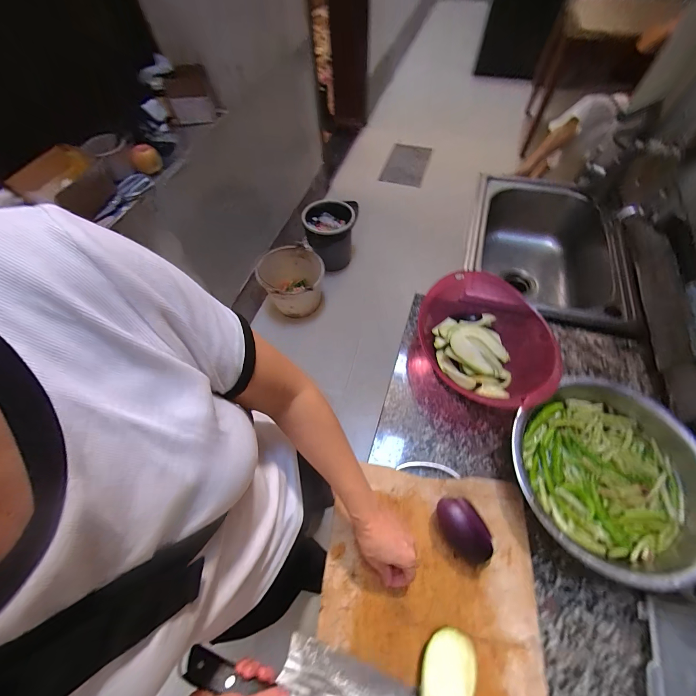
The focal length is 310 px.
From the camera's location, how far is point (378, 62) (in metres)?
2.03

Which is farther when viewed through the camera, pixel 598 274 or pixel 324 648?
pixel 598 274

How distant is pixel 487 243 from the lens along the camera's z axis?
3.401 feet

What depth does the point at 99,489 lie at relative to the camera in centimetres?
16.3

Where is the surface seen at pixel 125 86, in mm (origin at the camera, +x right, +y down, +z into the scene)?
(-694, -816, 955)

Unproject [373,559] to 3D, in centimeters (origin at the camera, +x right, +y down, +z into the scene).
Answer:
(3.3, 27.8, 40.3)

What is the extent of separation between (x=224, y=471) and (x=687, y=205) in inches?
35.92

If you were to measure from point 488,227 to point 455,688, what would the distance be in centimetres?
108.2

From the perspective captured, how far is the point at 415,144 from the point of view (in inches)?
83.43

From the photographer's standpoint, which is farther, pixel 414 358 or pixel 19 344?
pixel 414 358

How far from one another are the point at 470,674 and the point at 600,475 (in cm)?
32.8

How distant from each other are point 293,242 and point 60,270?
142.4cm

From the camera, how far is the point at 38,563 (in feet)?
0.45

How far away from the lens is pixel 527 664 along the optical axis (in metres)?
0.40

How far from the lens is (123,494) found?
17.3 cm

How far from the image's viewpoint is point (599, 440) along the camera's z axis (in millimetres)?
498

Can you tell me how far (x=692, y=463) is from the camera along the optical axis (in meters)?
0.46

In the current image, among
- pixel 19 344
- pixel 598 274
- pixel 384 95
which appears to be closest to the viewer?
pixel 19 344

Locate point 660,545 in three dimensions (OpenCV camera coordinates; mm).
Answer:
(438, 276, 429)

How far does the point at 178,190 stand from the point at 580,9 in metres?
2.15

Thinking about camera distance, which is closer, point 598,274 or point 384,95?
point 598,274

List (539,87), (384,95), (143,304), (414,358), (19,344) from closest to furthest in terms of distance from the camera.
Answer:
(19,344), (143,304), (414,358), (539,87), (384,95)

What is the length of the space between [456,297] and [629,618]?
571 millimetres
